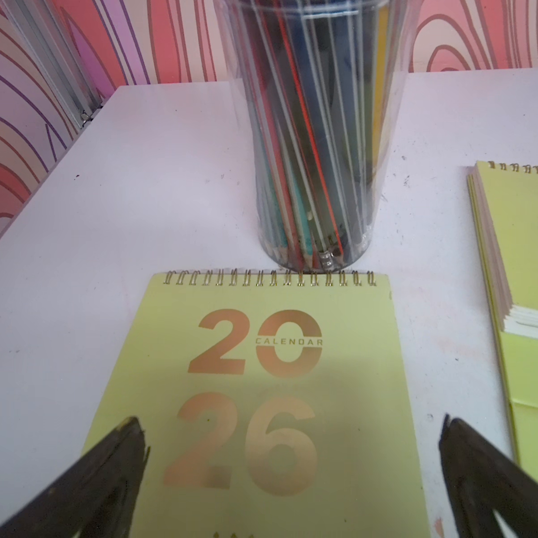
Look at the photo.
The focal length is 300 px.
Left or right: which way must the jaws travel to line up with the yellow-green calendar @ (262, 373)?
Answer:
left
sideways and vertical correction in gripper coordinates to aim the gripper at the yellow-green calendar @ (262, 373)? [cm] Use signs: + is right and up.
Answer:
[-1.2, -2.4]
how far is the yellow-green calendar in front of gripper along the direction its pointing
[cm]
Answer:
4.8
